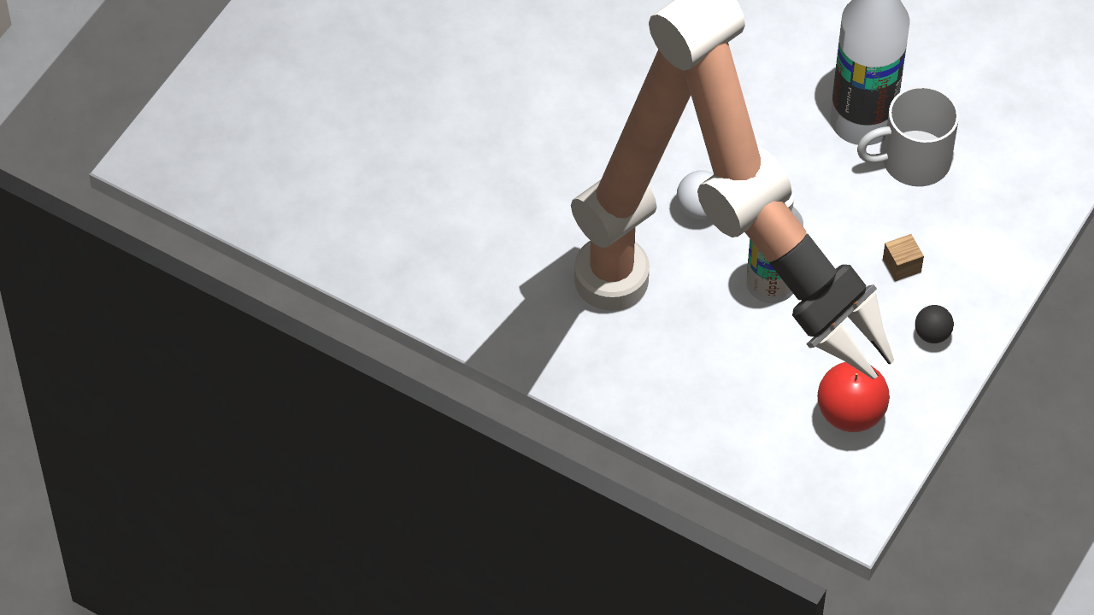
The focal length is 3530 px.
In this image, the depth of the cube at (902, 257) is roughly 394 cm.
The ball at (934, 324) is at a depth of 389 cm.
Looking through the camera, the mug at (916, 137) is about 407 cm away.
